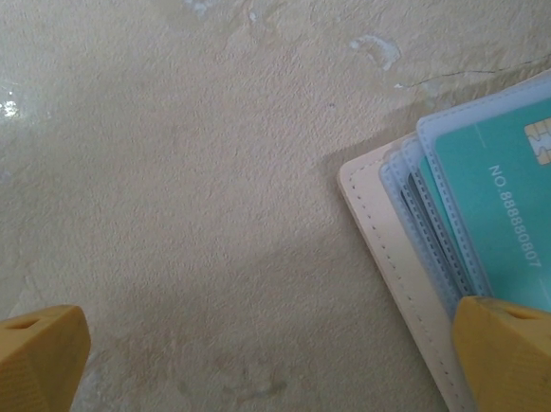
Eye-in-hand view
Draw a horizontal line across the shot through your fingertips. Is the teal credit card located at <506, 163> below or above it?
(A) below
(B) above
B
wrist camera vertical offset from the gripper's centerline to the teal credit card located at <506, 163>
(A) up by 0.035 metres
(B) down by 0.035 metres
A
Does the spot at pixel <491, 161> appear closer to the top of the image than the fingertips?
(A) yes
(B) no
A
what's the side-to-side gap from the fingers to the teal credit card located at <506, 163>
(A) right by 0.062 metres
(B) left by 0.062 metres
A
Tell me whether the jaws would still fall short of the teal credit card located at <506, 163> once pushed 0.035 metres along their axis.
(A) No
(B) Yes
A
